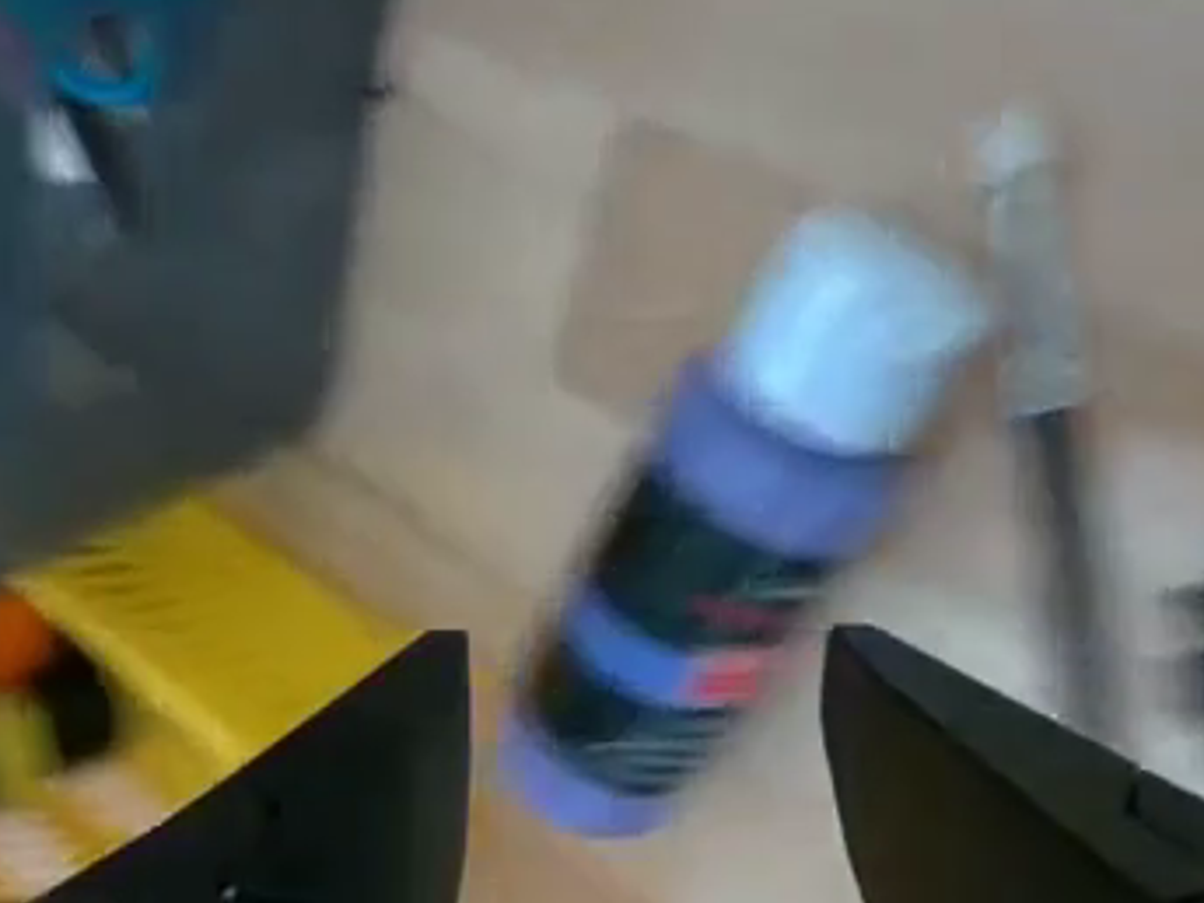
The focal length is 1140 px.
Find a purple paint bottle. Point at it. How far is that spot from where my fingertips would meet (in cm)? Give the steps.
Where the fingertips would meet: at (665, 685), depth ≈ 11.0 cm
Purple paint bottle: at (757, 498), depth ≈ 14.6 cm
Ahead = object depth - fingertip depth = 14.6 - 11.0 = 3.6 cm
Right of the fingertips ≈ 1.5 cm
Down from the fingertips ≈ -1.8 cm
Distance = √(ahead² + right² + down²) = √(3.6² + 1.5² + (-1.8)²) = 4.3 cm
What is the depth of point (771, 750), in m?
0.193
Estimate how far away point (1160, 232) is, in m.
0.141
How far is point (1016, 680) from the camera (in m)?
0.165
